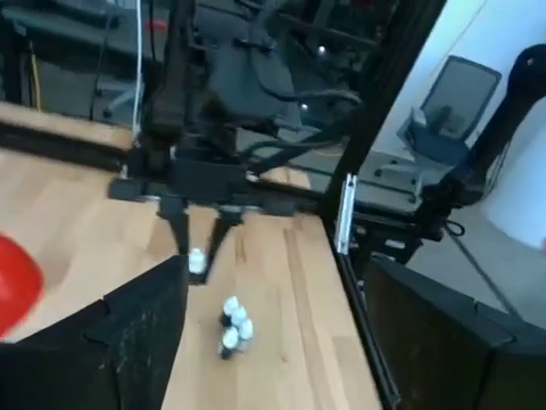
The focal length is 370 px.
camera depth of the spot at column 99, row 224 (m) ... 0.56
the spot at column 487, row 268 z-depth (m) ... 2.53
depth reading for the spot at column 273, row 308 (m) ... 0.54
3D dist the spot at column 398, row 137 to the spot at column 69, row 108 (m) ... 2.62
